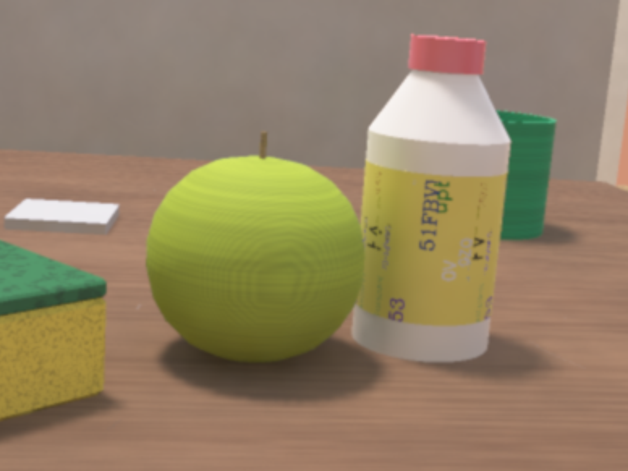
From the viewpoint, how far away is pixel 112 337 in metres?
0.406

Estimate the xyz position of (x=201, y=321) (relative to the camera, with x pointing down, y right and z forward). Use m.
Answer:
(0.030, -0.040, 0.360)

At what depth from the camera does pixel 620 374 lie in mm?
404

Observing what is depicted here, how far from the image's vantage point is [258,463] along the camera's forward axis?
30.2 cm

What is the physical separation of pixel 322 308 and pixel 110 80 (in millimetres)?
597

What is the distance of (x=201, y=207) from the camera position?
0.358 meters

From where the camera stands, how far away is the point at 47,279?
0.334m

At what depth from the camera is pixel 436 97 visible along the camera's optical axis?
39.2 cm

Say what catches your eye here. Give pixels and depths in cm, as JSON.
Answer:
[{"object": "tile", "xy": [62, 217], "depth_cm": 58.5}, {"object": "bottle", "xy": [432, 209], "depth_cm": 39.0}]

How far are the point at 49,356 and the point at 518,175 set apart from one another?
15.14 inches

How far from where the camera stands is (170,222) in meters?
0.364

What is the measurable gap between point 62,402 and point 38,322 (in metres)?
0.030

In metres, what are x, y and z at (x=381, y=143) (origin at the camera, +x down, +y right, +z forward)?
(-0.036, 0.026, 0.398)

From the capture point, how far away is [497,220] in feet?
1.331
